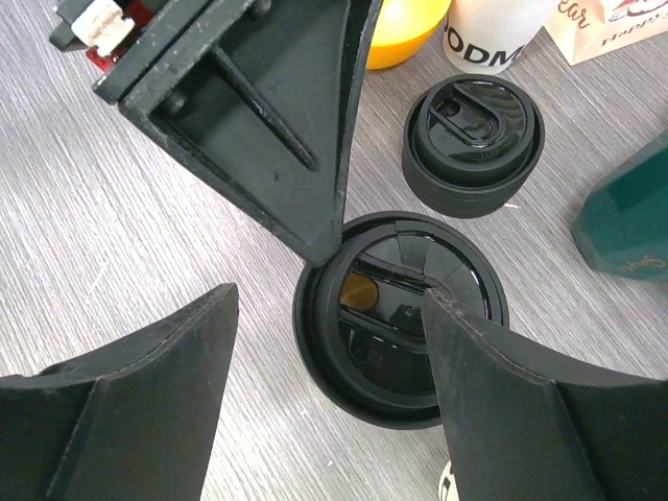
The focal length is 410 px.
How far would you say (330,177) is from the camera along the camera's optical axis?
5.13 inches

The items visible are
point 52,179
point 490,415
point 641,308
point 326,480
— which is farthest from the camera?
point 52,179

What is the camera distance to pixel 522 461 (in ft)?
0.24

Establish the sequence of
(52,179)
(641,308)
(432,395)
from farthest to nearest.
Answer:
(52,179) → (641,308) → (432,395)

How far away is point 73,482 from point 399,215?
14.2cm

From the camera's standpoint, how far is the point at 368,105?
1.052 feet

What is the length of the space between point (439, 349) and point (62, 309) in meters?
0.27

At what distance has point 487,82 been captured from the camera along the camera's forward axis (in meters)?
0.26

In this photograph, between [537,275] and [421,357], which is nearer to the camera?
[421,357]

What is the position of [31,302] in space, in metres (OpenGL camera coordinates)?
(-0.211, -0.036, -0.280)

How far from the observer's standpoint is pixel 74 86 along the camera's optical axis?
1.068 feet

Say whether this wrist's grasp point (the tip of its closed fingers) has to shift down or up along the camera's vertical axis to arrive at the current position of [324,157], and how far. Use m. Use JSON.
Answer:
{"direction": "up", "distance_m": 0.047}

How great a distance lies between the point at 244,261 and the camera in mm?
288

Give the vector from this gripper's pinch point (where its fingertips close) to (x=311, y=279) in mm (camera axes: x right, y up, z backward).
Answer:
(-7, 6, -17)

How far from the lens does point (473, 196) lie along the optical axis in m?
0.26

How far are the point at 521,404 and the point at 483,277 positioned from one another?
0.10 metres

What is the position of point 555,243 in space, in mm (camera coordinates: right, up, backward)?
(158, 5, -292)

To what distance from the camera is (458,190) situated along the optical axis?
25.7 cm

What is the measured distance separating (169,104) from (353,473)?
0.24 metres

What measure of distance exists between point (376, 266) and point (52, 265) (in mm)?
250

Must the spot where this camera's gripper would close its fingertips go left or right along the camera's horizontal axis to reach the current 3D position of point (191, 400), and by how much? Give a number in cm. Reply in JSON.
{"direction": "left", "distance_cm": 3.4}

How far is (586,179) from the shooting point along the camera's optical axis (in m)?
0.31

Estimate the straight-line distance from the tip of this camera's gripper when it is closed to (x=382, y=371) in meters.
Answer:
0.04

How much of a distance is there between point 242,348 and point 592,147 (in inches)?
11.82

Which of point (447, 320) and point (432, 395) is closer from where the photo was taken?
point (447, 320)

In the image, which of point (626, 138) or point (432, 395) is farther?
point (626, 138)

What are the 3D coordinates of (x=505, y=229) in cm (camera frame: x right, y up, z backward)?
(12.3, 1.5, -29.5)
